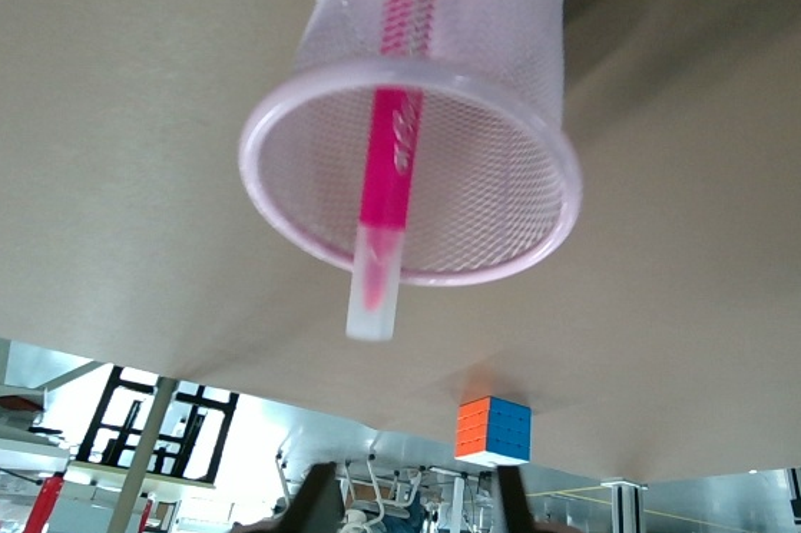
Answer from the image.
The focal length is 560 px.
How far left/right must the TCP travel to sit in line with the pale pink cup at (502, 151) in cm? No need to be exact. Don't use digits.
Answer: three centimetres right
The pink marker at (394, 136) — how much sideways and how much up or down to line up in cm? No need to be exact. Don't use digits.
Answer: zero centimetres left and ten centimetres up
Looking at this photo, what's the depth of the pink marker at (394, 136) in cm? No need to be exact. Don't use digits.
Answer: fourteen centimetres
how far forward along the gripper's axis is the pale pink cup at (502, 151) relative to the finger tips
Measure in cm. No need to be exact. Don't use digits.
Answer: three centimetres
